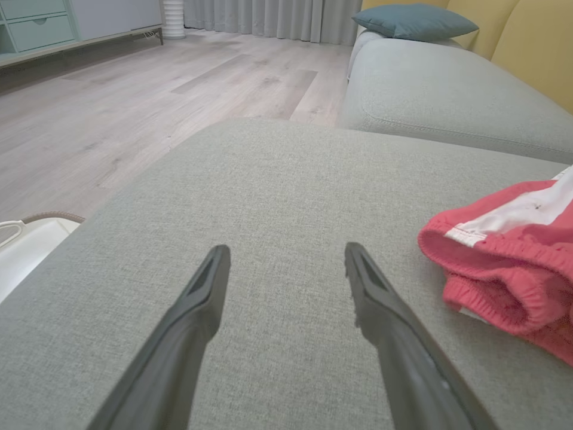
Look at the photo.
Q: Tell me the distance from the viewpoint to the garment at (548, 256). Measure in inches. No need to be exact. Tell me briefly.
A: It's about 6 in away.
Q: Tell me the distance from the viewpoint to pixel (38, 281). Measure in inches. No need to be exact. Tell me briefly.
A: It's about 9 in away.
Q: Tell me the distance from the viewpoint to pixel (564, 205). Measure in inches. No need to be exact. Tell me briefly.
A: It's about 10 in away.
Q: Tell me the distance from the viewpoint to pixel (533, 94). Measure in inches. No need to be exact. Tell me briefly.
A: It's about 30 in away.
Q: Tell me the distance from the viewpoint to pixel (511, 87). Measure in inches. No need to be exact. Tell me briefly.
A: It's about 31 in away.
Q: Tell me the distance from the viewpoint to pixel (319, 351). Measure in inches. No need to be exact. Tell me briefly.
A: It's about 7 in away.
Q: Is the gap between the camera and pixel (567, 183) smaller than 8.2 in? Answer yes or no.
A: No.
